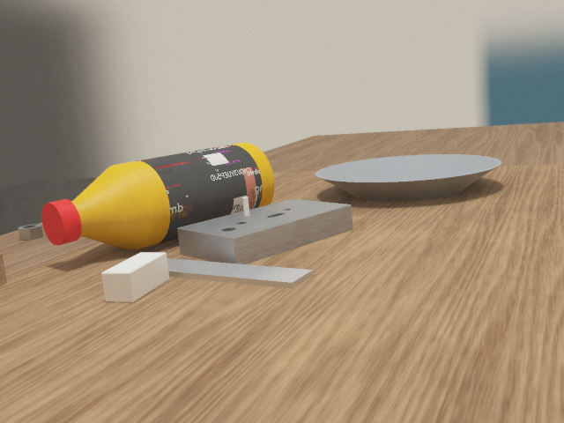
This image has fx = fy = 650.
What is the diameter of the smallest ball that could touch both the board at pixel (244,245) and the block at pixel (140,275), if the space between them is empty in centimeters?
4.0
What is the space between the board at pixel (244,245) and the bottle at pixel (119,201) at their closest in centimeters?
1.8
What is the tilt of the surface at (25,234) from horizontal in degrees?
90
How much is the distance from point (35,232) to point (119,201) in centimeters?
15.0
